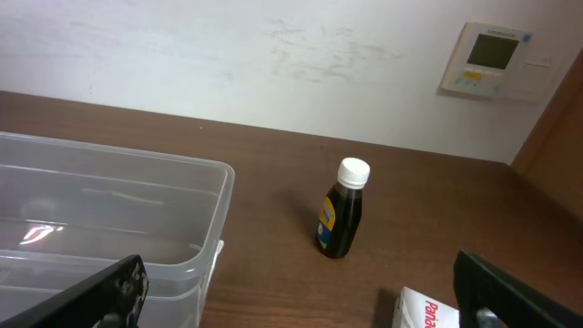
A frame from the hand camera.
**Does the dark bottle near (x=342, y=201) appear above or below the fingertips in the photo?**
In the photo, the dark bottle near (x=342, y=201) is above the fingertips.

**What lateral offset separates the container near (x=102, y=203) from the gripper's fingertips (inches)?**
7.5 in to the left or so.

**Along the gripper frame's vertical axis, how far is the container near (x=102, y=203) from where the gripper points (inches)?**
The up/down move of the end effector in its own frame that lines it up with the container near (x=102, y=203) is 3.5 in down.

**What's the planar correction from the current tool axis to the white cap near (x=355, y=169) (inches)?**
The alignment correction needed for the white cap near (x=355, y=169) in the tool frame is 2.6 in to the right and 2.2 in down.

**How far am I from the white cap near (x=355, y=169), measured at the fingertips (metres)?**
roughly 0.212 m

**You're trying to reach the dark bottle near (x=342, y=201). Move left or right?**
Going by the photo, right.

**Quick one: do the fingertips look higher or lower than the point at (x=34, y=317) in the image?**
In the image, the fingertips appear higher than the point at (x=34, y=317).

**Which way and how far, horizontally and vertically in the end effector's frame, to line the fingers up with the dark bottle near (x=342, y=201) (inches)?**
It's 2.1 in to the right and 3.6 in down.

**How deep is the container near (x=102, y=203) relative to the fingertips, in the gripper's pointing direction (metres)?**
Estimated 0.179 m.

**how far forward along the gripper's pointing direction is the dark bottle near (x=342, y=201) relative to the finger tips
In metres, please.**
Something like 0.190 m.

